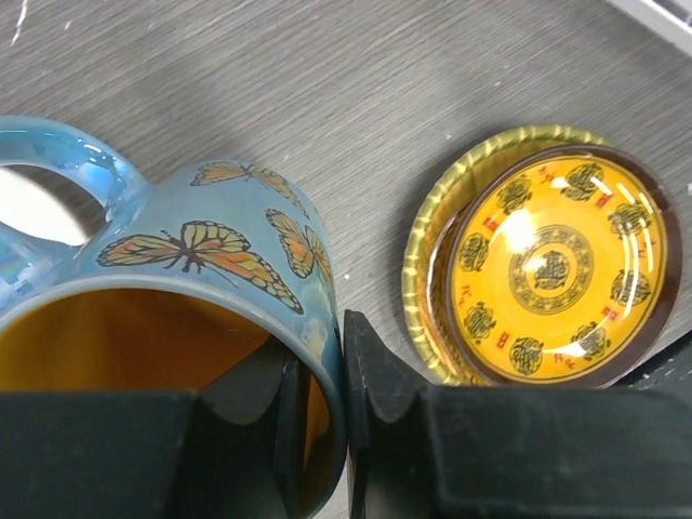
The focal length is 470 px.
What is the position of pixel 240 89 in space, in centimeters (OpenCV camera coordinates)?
(-5.8, -9.3, 25.3)

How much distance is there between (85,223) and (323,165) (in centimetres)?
13.1

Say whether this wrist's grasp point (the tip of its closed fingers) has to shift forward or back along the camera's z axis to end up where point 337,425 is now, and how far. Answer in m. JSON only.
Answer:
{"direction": "back", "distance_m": 0.045}

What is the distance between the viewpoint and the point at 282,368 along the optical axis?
9.1 centimetres

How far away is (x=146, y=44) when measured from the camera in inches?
9.40

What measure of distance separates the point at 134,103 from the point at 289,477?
224 millimetres

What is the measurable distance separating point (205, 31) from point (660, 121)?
0.295 metres

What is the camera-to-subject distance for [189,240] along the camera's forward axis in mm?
103

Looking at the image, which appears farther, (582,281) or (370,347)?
(582,281)

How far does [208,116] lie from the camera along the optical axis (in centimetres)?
25.1

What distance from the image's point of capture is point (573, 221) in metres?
0.278

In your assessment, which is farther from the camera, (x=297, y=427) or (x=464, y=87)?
(x=464, y=87)

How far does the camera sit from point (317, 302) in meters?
0.114

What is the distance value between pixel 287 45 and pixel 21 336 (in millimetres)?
206

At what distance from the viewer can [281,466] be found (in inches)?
2.79

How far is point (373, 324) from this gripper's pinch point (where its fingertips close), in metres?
0.145

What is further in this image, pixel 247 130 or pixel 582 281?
pixel 582 281

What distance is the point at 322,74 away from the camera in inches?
10.30

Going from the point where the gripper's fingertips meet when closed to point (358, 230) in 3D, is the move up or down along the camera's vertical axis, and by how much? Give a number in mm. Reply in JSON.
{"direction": "up", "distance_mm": 36}

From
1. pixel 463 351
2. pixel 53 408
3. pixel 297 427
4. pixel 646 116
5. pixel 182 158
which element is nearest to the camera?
pixel 53 408

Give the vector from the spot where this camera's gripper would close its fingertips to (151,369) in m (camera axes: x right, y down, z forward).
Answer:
(-0.054, 0.016, -0.004)

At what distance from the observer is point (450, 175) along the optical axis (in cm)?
26.3

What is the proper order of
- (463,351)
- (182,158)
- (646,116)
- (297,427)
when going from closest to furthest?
(297,427) < (182,158) < (463,351) < (646,116)

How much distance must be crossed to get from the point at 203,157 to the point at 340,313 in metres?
0.119

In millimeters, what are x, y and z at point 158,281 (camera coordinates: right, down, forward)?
(-36, 4, 88)

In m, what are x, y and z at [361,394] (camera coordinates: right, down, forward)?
(0.003, 0.022, 0.078)

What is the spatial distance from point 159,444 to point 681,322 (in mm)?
403
